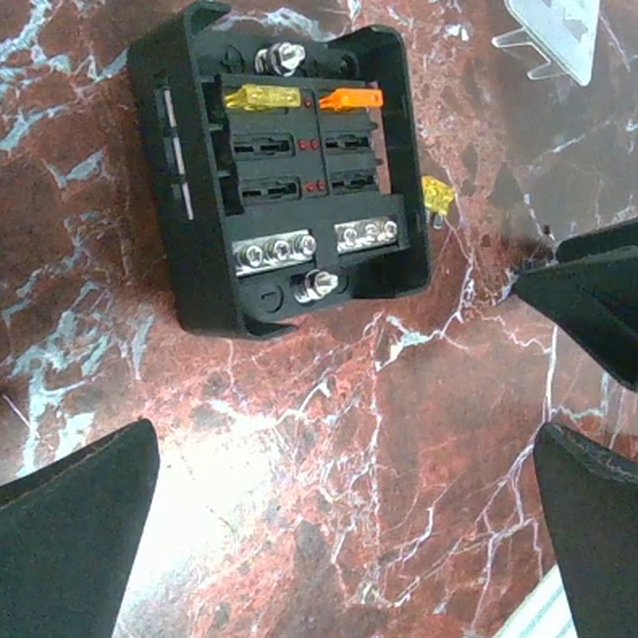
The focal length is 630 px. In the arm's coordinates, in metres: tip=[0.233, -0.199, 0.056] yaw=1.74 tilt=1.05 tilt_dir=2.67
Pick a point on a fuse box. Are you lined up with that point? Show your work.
Fuse box: at (283, 144)
Going straight down, the gripper lands at: (179, 396)
Offset right in the picture ≈ 0.023 m
Offset up in the picture ≈ 0.075 m
Picture right, in the arm's axes = (cos(yaw), sin(yaw)) = (cos(1.74), sin(1.74)) = (-0.168, 0.986)
Picture up, in the arm's axes = (-sin(yaw), cos(yaw)) = (-0.986, -0.168)
Move = offset right * picture right + offset up * picture up = 0.023 * (-0.168, 0.986) + 0.075 * (-0.986, -0.168) = (-0.078, 0.010) m
Target = tip + move = (0.233, -0.199) + (-0.078, 0.010) = (0.155, -0.189) m
Distance to move = sqrt((-0.078)^2 + 0.010^2) = 0.079 m
Lined up (within 0.02 m)? 0.079 >= 0.02, so no
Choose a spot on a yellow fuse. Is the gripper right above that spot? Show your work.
Yellow fuse: at (254, 96)
Going straight down, the gripper lands at: (179, 396)
Offset right in the picture ≈ 0.006 m
Offset up in the picture ≈ 0.083 m
Picture right, in the arm's axes = (cos(yaw), sin(yaw)) = (cos(1.74), sin(1.74)) = (-0.168, 0.986)
Picture up, in the arm's axes = (-sin(yaw), cos(yaw)) = (-0.986, -0.168)
Move = offset right * picture right + offset up * picture up = 0.006 * (-0.168, 0.986) + 0.083 * (-0.986, -0.168) = (-0.083, -0.008) m
Target = tip + move = (0.233, -0.199) + (-0.083, -0.008) = (0.150, -0.207) m
Distance to move = sqrt((-0.083)^2 + (-0.008)^2) = 0.083 m
Lined up (within 0.02 m)? 0.083 >= 0.02, so no
